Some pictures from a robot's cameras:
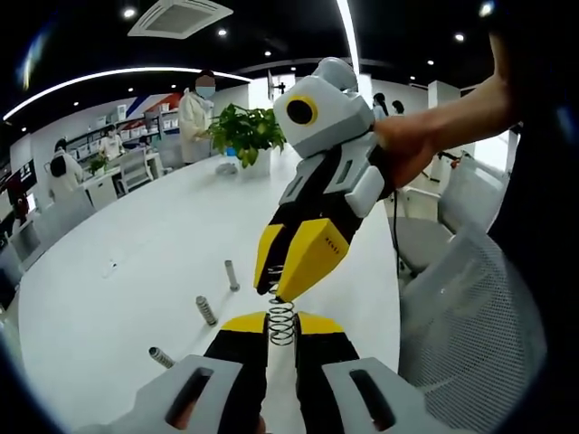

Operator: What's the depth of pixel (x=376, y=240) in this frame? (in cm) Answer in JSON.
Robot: {"estimate_cm": 39.7}
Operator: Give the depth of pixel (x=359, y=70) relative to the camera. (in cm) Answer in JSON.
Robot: {"estimate_cm": 367.0}
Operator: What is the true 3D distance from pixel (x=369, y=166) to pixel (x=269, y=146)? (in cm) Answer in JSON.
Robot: {"estimate_cm": 71.1}
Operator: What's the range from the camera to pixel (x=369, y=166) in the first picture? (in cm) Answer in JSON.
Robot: {"estimate_cm": 10.8}
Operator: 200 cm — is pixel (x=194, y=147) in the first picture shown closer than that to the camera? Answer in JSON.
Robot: {"estimate": true}
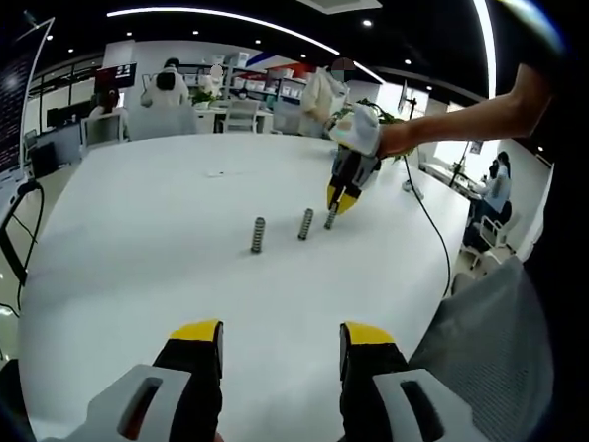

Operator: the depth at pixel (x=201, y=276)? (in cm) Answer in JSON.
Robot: {"estimate_cm": 25.0}
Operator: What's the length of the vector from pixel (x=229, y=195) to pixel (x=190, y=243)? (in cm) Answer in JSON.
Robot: {"estimate_cm": 18.0}
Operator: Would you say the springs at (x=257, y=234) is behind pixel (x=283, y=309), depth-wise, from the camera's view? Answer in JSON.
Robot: {"estimate": true}
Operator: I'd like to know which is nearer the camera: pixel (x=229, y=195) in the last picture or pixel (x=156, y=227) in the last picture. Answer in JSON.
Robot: {"estimate": "pixel (x=156, y=227) in the last picture"}
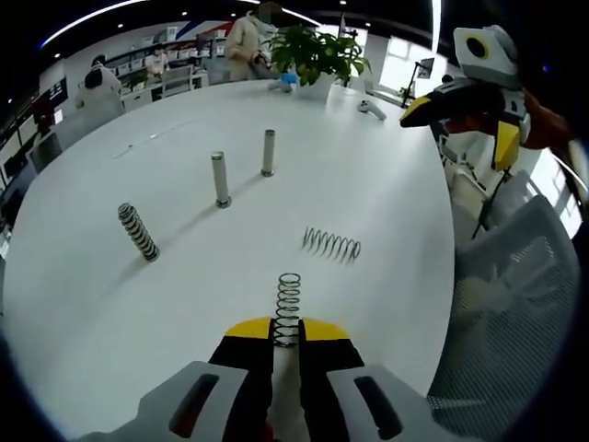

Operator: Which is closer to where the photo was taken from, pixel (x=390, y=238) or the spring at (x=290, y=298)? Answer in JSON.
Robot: {"estimate": "spring at (x=290, y=298)"}
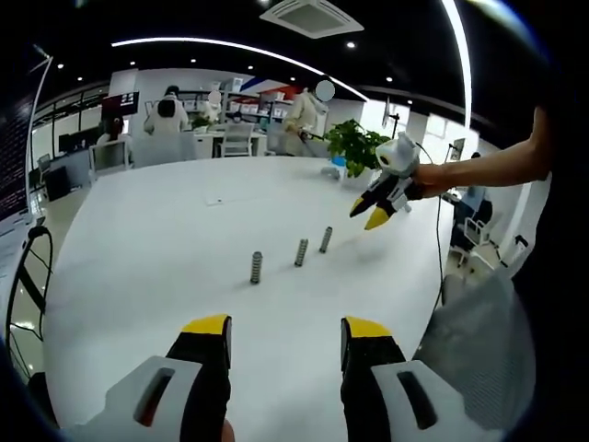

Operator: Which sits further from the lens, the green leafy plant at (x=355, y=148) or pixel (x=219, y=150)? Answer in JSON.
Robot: {"estimate": "pixel (x=219, y=150)"}
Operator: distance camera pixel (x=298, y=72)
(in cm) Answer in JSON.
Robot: {"estimate_cm": 449.3}
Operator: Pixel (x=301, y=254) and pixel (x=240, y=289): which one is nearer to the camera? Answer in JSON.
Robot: {"estimate": "pixel (x=240, y=289)"}
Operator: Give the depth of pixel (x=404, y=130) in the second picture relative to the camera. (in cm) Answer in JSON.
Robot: {"estimate_cm": 30.9}
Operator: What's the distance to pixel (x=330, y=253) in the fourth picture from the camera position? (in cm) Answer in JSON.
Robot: {"estimate_cm": 40.7}
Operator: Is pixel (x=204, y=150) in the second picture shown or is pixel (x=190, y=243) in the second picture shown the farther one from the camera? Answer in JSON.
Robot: {"estimate": "pixel (x=204, y=150) in the second picture shown"}
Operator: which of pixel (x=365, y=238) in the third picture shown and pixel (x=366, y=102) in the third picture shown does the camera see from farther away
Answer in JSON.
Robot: {"estimate": "pixel (x=366, y=102) in the third picture shown"}
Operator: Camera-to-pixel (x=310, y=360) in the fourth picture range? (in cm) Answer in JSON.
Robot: {"estimate_cm": 20.0}
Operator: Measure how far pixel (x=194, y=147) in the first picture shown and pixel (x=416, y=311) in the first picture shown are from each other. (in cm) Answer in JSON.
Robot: {"estimate_cm": 162.4}
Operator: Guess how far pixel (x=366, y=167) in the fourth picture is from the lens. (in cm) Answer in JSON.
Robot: {"estimate_cm": 82.1}
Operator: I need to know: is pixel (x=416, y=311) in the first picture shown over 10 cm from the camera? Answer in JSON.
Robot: {"estimate": true}
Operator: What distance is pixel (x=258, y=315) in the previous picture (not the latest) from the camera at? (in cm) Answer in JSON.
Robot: {"estimate_cm": 12.7}
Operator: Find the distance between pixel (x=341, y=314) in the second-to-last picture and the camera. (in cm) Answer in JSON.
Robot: {"estimate_cm": 13.3}
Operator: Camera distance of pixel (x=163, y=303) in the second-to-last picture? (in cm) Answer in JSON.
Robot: {"estimate_cm": 11.8}
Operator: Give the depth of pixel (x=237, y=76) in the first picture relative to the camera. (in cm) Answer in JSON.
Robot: {"estimate_cm": 443.0}
